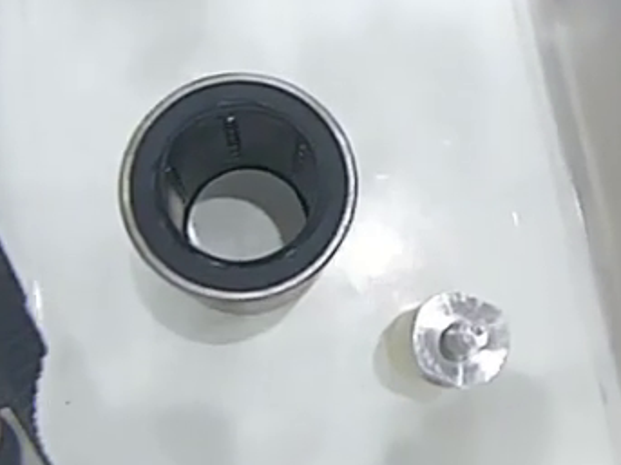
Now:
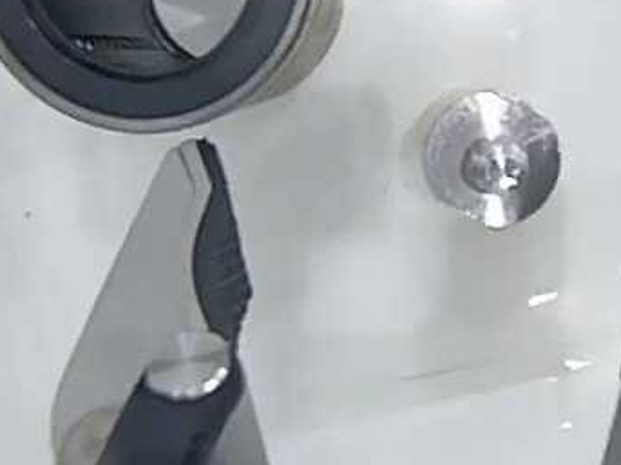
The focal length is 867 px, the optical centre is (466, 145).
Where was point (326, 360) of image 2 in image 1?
out of view
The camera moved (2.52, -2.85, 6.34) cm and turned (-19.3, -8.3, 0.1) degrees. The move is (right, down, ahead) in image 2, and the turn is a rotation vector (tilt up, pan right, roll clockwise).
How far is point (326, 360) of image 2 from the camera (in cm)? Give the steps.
Match in image 1: out of view, so can't triangulate
Depth ≈ 20.6 cm
